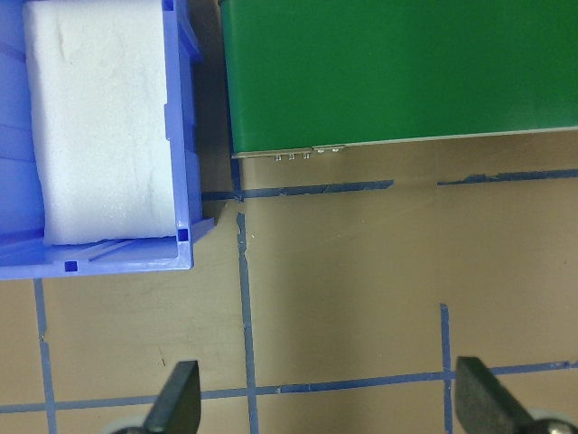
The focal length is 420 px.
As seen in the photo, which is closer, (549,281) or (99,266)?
(99,266)

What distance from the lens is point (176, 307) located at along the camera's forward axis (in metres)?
0.49

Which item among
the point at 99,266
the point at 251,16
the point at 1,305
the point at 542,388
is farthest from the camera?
the point at 542,388

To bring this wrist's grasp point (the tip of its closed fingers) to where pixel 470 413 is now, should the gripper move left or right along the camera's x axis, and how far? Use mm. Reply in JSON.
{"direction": "right", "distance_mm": 45}

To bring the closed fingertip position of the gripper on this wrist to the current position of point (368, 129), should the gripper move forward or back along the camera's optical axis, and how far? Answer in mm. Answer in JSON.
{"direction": "forward", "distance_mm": 261}

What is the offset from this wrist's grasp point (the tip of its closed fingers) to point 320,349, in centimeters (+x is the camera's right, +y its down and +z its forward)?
(2.1, 10.2, 34.4)

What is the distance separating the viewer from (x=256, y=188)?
489 mm

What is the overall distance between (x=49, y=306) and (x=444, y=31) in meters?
0.53

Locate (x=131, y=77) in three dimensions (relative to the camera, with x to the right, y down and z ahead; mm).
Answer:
(-172, -148, 445)

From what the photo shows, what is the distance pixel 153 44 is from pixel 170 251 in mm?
225

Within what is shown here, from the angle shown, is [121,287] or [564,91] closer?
[564,91]

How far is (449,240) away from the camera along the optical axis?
19.81 inches

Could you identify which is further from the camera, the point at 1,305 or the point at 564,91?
the point at 1,305

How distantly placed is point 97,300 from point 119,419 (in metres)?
0.15

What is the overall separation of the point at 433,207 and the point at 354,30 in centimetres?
22.1

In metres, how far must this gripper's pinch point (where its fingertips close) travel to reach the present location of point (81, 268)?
0.27

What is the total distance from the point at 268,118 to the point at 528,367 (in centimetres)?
43.9

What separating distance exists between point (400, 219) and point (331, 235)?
0.08m

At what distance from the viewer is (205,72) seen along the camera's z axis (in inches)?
18.81

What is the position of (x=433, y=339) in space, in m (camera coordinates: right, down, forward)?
(0.172, 0.150, 0.510)

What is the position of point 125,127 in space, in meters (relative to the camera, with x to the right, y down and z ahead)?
(-0.180, -0.095, 0.447)

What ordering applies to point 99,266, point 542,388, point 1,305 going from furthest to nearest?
point 542,388 → point 1,305 → point 99,266

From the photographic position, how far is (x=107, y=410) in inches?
19.61

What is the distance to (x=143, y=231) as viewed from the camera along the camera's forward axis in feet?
1.49

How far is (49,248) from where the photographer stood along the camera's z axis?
44.2 cm

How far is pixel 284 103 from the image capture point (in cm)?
41.6

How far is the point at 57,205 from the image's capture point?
0.45 metres
